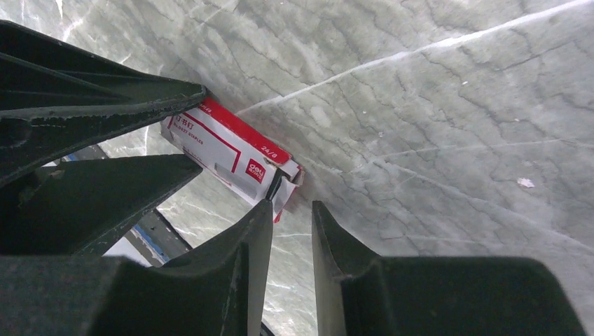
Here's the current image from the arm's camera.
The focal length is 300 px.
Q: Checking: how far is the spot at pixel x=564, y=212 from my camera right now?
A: 9.4 cm.
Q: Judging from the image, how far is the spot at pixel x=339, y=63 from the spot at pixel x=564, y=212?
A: 8.6 cm.
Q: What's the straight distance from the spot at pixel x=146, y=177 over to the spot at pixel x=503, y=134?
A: 15.4 cm.
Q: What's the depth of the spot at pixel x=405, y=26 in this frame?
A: 9.0 cm.
